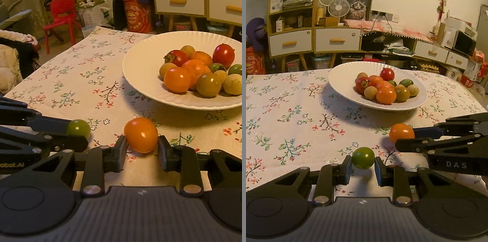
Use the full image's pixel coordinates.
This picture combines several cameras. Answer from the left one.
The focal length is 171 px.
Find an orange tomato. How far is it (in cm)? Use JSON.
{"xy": [141, 135], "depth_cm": 13.7}
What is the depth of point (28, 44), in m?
0.491
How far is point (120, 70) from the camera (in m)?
0.304
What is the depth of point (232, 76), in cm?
17.1
